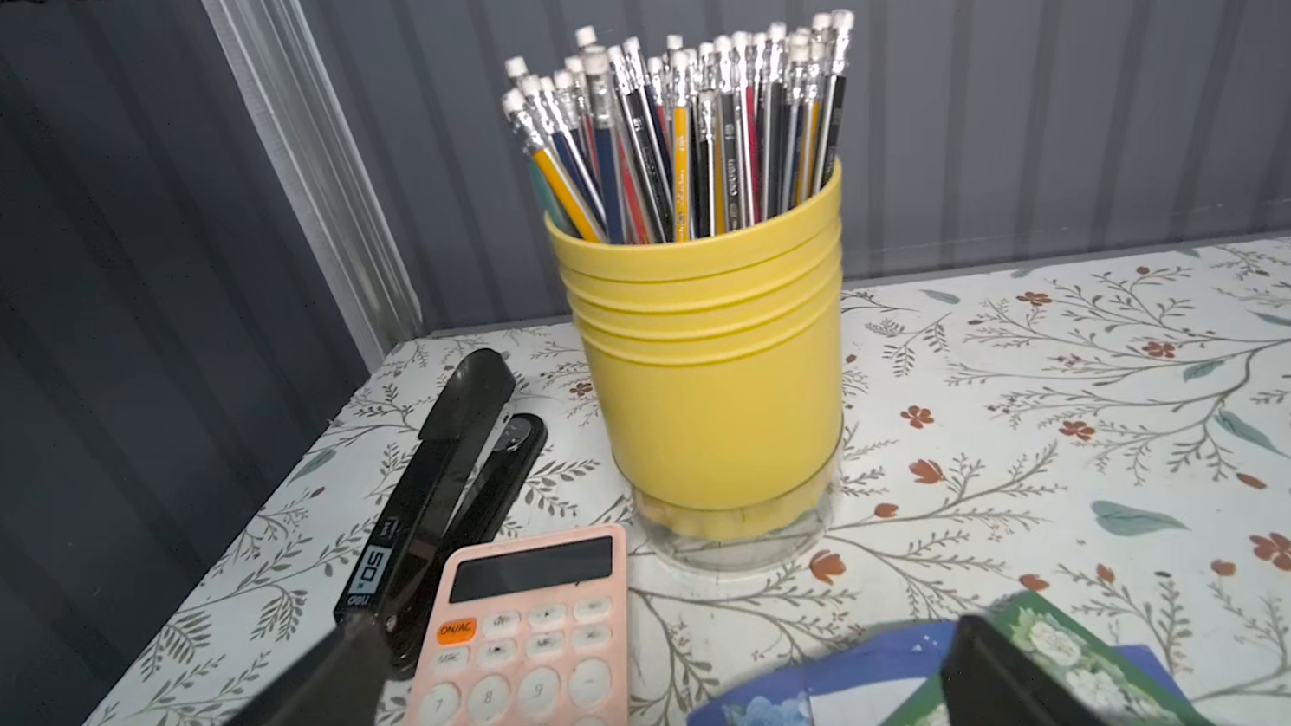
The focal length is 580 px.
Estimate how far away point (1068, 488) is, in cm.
26.7
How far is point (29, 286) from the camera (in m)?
0.28
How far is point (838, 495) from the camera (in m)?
0.27
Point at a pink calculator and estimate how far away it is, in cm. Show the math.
Pixel: (524, 686)
Edges: (414, 679), (628, 679)
Span in the image = 628 - 414 = 214 px
Physical span ~ 8.7 cm
Depth = focal length * physical span / span in the image = 580 * 8.7 / 214 = 23.6 cm
